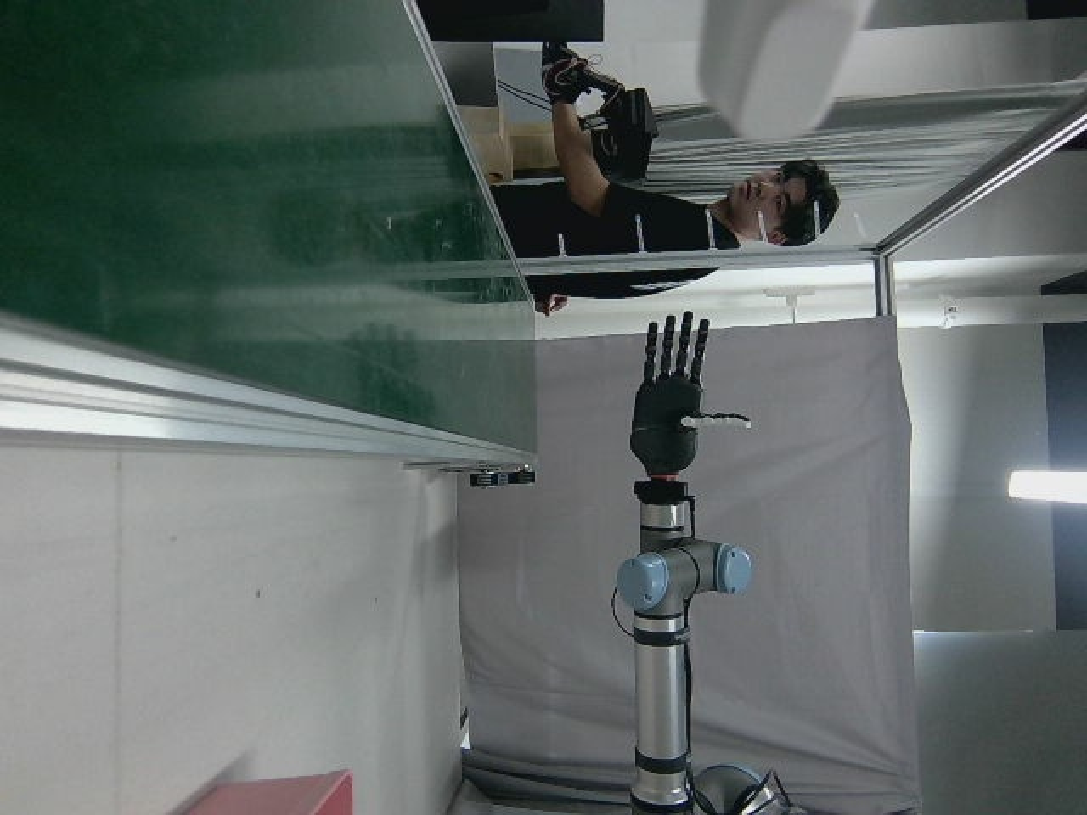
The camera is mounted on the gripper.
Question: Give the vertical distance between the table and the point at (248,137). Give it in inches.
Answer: 8.2 inches.

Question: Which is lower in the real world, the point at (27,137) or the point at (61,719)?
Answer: The point at (61,719).

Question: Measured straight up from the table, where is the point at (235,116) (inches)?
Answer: 8.2 inches.

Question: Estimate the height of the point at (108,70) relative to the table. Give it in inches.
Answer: 8.2 inches.

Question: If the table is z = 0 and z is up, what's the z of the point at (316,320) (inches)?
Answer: 8.2 inches.

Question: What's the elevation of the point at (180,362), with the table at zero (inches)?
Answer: 8.2 inches.

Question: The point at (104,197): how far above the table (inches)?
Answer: 8.2 inches.

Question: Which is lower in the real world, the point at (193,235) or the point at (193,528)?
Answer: The point at (193,528).

